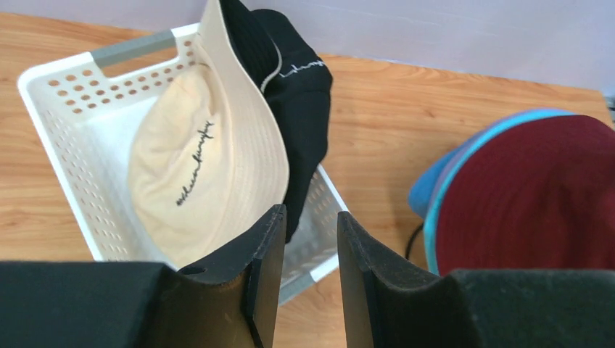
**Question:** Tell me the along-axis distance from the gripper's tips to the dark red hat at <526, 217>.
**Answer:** ~2.3 inches.

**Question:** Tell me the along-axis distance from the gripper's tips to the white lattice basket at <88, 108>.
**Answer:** ~7.1 inches.

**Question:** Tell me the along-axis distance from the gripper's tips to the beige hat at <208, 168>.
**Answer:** ~4.6 inches.

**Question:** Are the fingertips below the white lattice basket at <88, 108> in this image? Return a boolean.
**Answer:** True.

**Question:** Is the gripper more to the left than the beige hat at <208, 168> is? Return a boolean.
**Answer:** False

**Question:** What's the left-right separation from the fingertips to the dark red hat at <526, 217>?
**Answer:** Right: 6.8 inches.

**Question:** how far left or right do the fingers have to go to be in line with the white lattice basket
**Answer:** Left: 9.5 inches.

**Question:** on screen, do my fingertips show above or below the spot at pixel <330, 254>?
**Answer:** Above.

